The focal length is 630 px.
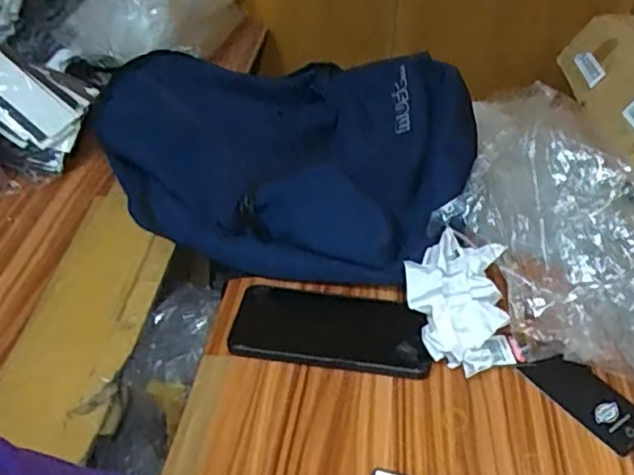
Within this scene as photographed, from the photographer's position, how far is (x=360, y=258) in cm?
58.0

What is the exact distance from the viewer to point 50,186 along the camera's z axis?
72.0 cm

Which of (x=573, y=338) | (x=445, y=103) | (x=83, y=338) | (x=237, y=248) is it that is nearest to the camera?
(x=573, y=338)

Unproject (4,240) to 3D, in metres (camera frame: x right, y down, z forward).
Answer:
(-0.328, 0.003, 0.670)

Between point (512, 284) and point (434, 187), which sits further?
point (434, 187)

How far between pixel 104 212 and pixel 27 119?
0.494 feet

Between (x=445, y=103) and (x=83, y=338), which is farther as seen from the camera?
(x=445, y=103)

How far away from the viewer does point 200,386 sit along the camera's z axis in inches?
20.23

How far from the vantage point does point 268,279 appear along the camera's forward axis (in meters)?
0.600

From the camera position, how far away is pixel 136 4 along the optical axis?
0.865 metres

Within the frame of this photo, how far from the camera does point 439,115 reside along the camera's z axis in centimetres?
70.7

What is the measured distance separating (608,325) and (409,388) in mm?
161

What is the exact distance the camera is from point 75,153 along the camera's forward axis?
739 millimetres

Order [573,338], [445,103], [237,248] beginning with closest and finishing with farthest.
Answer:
1. [573,338]
2. [237,248]
3. [445,103]

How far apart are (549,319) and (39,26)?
776 millimetres

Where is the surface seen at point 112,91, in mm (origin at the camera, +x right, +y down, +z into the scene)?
(-249, -178, 772)

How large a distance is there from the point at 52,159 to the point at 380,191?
0.374m

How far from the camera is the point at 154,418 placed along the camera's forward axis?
57.9 cm

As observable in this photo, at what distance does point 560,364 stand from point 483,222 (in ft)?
0.451

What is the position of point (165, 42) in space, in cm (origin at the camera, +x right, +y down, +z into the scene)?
(-21.7, -27.9, 90.6)

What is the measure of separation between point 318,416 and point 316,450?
0.028 m

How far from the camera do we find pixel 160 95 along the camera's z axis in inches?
29.57
